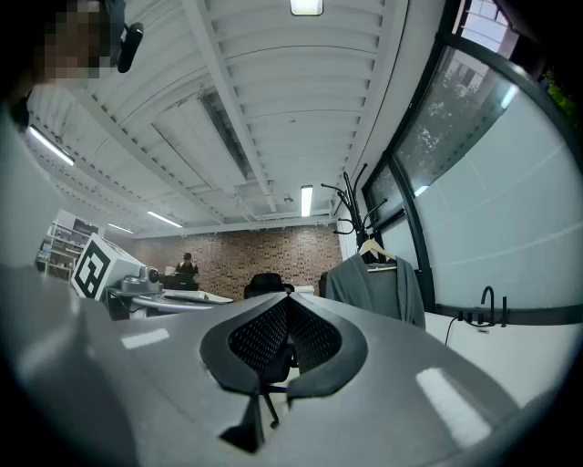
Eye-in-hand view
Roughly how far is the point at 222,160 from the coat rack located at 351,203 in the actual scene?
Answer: 1.69 metres.
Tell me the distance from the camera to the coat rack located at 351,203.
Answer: 0.75 metres.
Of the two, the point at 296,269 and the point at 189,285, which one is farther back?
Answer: The point at 296,269.
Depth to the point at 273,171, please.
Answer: 2.38 metres.
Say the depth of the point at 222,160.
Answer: 1.59 metres.
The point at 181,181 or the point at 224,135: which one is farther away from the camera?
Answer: The point at 181,181.
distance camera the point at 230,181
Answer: 2.01 metres.
